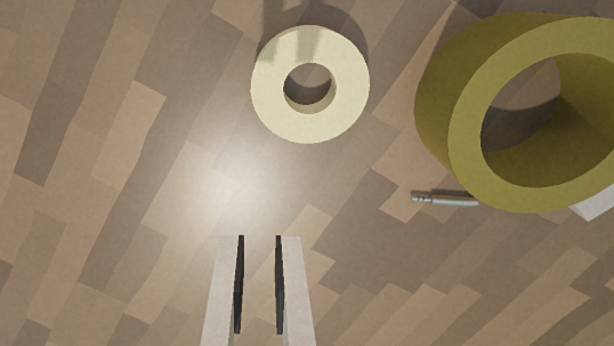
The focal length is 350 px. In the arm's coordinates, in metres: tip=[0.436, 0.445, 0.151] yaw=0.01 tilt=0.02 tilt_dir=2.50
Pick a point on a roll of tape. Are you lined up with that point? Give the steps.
Roll of tape: at (318, 113)
Going straight down, the gripper lands at: (264, 137)
Error right in the picture: about 0.033 m
Error up in the picture: about 0.025 m
Picture right, in the arm's axes = (cos(yaw), sin(yaw)) = (cos(0.01), sin(0.01)) = (1.000, 0.010)
Picture up, in the arm's axes = (-sin(yaw), cos(yaw)) = (-0.010, 1.000)
Move = error right * picture right + error up * picture up = 0.033 * (1.000, 0.010) + 0.025 * (-0.010, 1.000) = (0.033, 0.025) m
New position = tip + move = (0.436, 0.445) + (0.033, 0.025) = (0.469, 0.470) m
Distance to move = sqrt(0.033^2 + 0.025^2) = 0.041 m
Lined up (within 0.02 m)? 0.041 >= 0.02, so no
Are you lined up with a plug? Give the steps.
Plug: at (447, 200)
Going straight down, the gripper lands at: (264, 137)
Error right in the picture: about 0.132 m
Error up in the picture: about -0.043 m
Picture right, in the arm's axes = (cos(yaw), sin(yaw)) = (cos(0.01), sin(0.01)) = (1.000, 0.010)
Picture up, in the arm's axes = (-sin(yaw), cos(yaw)) = (-0.010, 1.000)
Move = error right * picture right + error up * picture up = 0.132 * (1.000, 0.010) + (-0.043) * (-0.010, 1.000) = (0.132, -0.042) m
New position = tip + move = (0.436, 0.445) + (0.132, -0.042) = (0.568, 0.403) m
Distance to move = sqrt(0.132^2 + (-0.042)^2) = 0.139 m
Lined up (within 0.02 m)? 0.139 >= 0.02, so no
